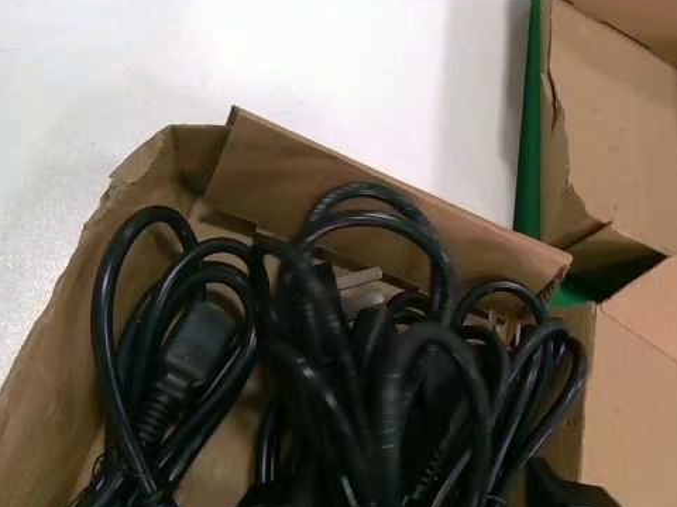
Report the depth difference of point column 663, row 173 with respect to point column 103, row 85. Measure in m. Reply in plain English.
Answer:
Compared with point column 103, row 85, point column 663, row 173 is farther from the lens by 0.116 m.
How far apart, point to point, are point column 382, row 257 and point column 597, row 316 (m)? Reply in plain English.
Answer:
Going straight from point column 382, row 257 to point column 597, row 316 covers 0.115 m.
Distance of point column 43, row 45 from the lens (m)? Reply in plain English.
Answer:
Point column 43, row 45 appears at a camera distance of 0.279 m.
distance from point column 621, row 402 to point column 43, row 45 (m)? Reply in plain English.
Answer:
Between point column 621, row 402 and point column 43, row 45, the distance is 0.338 m.
What is the distance between point column 663, row 173 and point column 103, row 85, measured point to point (m)? Reply in plain English.
Answer:
A straight line from point column 663, row 173 to point column 103, row 85 would be 0.377 m long.
